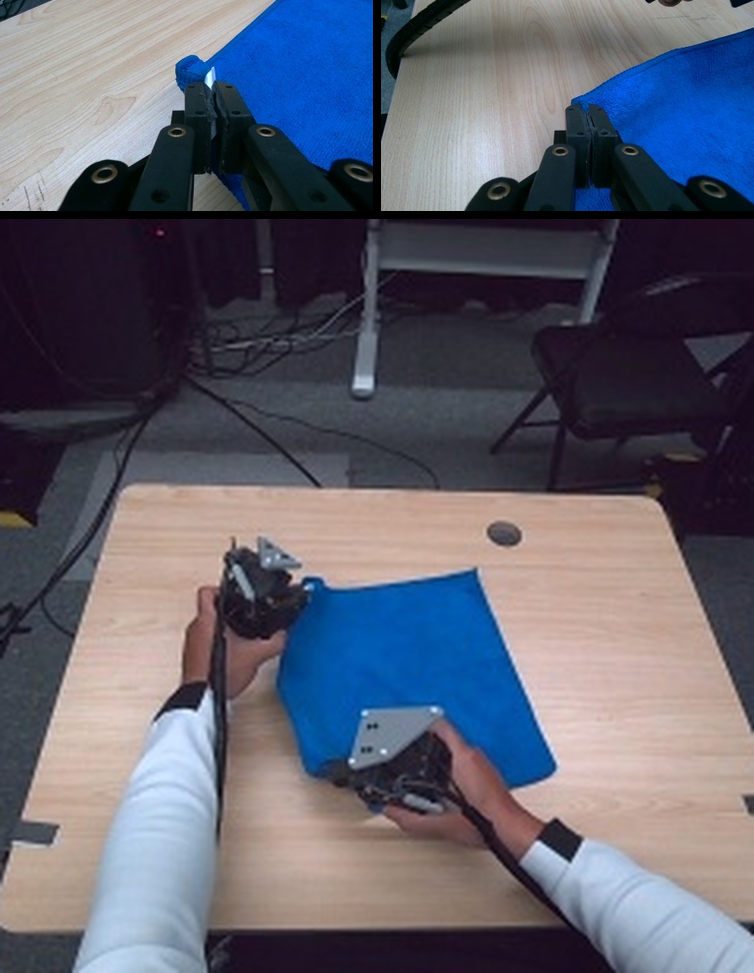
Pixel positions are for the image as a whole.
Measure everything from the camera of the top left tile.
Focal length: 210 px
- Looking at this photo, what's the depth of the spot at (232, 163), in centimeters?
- 8.7cm.
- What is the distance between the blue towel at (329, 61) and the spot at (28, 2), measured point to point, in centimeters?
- 173.8cm.
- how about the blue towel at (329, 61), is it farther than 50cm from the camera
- Nope.
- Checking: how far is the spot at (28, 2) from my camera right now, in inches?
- 53.7in.
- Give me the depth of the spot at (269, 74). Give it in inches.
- 7.2in.
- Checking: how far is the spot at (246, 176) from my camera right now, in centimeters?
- 8.1cm.
